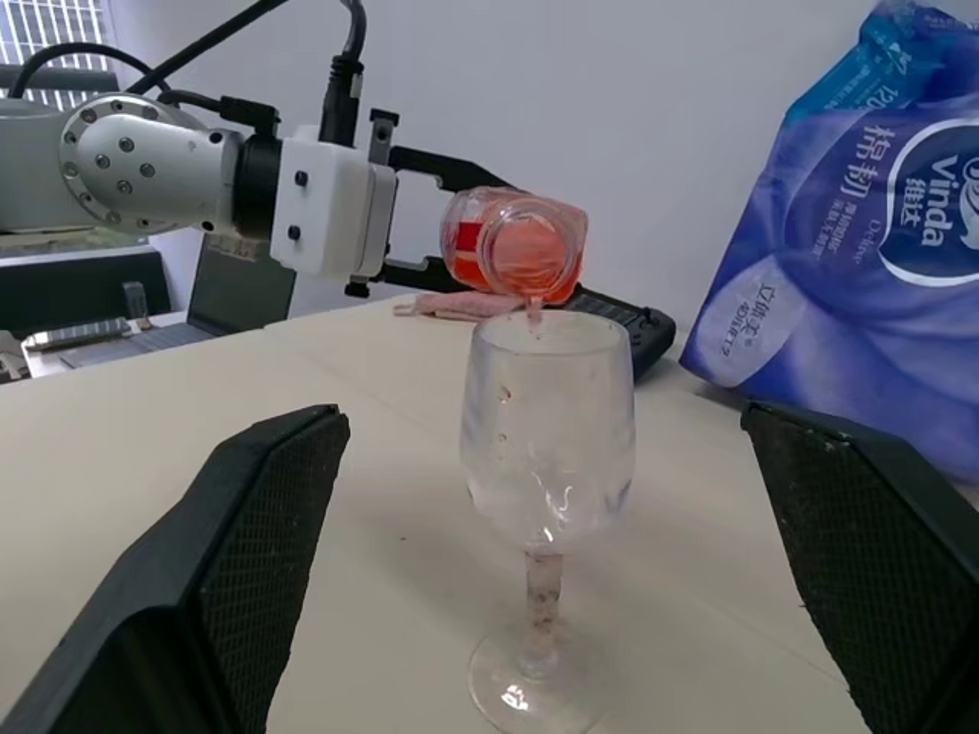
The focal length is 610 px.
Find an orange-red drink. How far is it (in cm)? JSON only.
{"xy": [520, 253], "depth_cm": 23.4}
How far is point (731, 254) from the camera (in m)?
0.53
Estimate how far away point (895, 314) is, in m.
0.43
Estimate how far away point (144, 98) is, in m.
0.24
